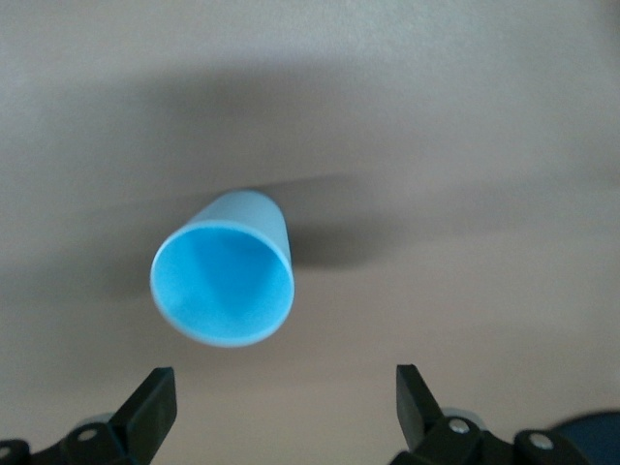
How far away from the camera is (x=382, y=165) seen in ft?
0.851

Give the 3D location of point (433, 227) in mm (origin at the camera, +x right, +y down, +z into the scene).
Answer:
(90, -5, 280)

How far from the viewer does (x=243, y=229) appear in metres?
0.196

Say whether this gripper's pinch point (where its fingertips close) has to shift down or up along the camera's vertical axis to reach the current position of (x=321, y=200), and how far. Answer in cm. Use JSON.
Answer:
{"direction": "up", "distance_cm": 8.4}

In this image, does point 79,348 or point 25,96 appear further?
point 79,348

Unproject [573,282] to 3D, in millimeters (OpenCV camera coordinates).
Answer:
(211, 39, 301)

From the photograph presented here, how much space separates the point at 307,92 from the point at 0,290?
29.2 centimetres

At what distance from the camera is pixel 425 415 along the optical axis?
0.377 ft

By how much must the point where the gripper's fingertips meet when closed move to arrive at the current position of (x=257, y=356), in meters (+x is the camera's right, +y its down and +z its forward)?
(-0.038, 0.049, 0.168)

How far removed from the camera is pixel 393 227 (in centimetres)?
28.0

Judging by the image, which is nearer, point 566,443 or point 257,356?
point 566,443

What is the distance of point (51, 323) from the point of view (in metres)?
0.317

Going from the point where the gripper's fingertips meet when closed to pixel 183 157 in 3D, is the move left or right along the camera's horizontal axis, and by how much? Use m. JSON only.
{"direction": "left", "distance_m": 0.078}

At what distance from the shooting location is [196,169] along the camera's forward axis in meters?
0.260

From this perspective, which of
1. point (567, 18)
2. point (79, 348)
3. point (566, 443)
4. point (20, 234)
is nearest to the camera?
point (566, 443)

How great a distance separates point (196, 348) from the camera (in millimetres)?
328

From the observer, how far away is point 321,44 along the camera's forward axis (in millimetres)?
227

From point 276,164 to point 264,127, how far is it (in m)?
0.026

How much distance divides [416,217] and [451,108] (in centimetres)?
7.9

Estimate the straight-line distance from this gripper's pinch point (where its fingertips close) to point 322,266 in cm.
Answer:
13.6

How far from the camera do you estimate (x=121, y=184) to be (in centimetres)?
26.5

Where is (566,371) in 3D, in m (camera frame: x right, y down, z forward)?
(0.234, 0.127, 0.342)

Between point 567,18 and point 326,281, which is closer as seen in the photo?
point 567,18

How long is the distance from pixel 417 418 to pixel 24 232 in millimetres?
304

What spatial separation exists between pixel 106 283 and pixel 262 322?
15.9 centimetres

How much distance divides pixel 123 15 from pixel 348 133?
0.153 m

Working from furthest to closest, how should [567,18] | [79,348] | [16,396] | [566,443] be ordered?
1. [16,396]
2. [79,348]
3. [567,18]
4. [566,443]
